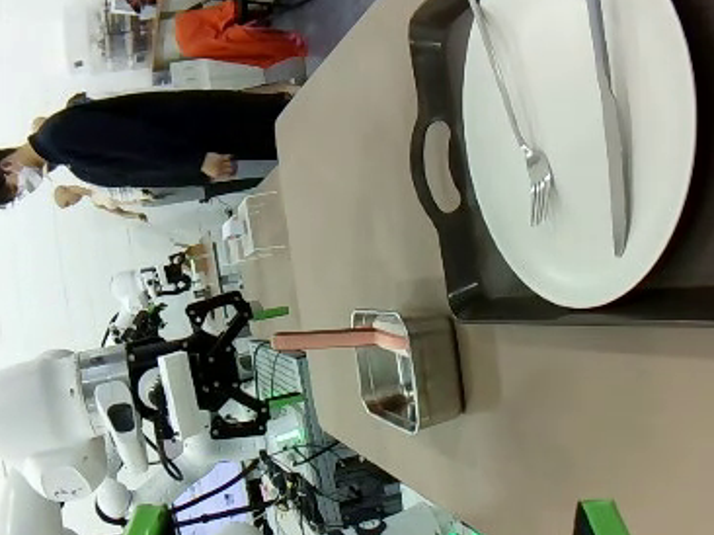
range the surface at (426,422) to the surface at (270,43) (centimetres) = 366.1
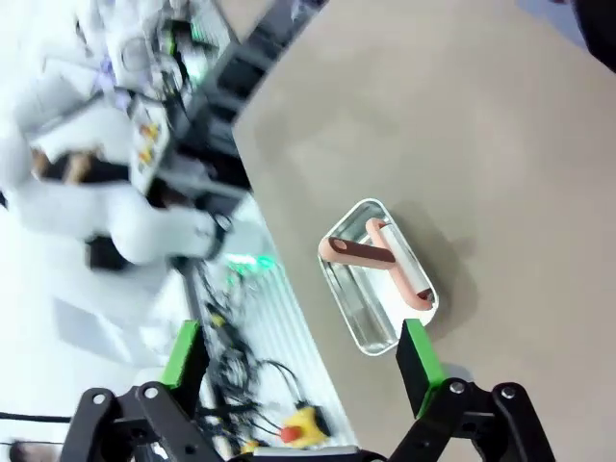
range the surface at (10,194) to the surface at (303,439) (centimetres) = 79.4
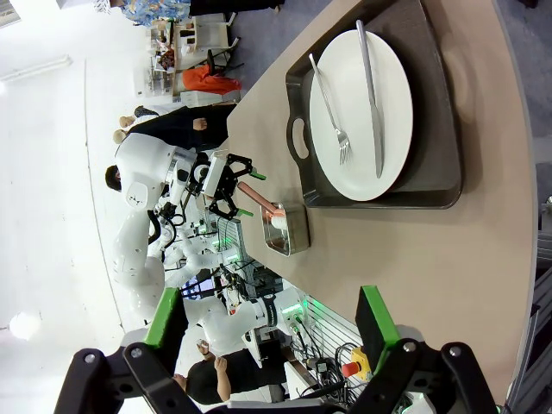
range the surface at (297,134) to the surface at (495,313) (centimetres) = 54.4
